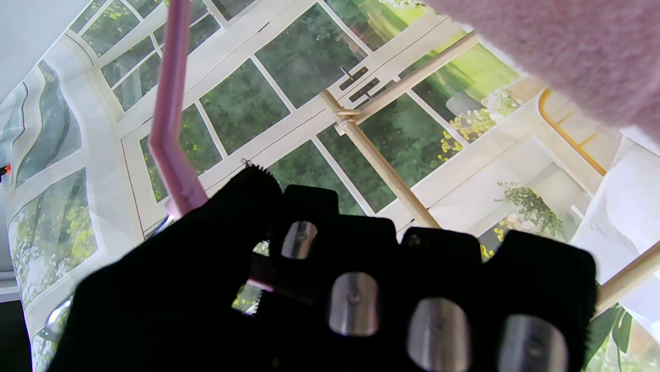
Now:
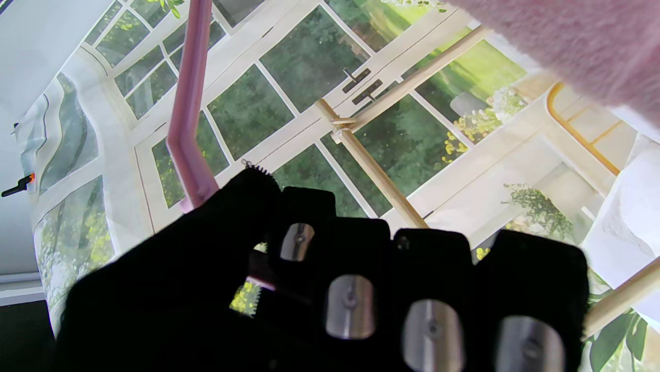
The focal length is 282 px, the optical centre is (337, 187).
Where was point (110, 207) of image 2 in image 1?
[93, 201]
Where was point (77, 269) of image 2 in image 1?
[56, 265]
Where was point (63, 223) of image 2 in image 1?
[42, 217]
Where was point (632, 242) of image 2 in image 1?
[618, 239]
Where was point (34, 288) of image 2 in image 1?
[6, 287]
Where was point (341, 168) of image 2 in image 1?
[338, 164]
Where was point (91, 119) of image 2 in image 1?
[74, 109]
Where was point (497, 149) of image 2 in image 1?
[491, 148]
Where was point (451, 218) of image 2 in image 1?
[447, 215]
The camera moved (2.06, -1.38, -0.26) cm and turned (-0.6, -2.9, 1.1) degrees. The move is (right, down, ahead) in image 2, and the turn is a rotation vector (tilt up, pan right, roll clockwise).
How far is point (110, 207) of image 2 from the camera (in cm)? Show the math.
Match in image 1: (93, 201)
Lens distortion: small
Without the rotation = (93, 201) rotated by (0.6, 2.9, -1.1) degrees = (117, 202)
Disparity in x = 117 - 110 = 7 px, too small to triangulate
Depth by eye ≈ 67.0 cm
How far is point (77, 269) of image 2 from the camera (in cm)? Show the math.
Match in image 1: (56, 265)
Lens distortion: small
Without the rotation = (56, 265) rotated by (0.6, 2.9, -1.1) degrees = (85, 263)
Disparity in x = 85 - 77 = 8 px, too small to triangulate
Depth by eye ≈ 62.7 cm
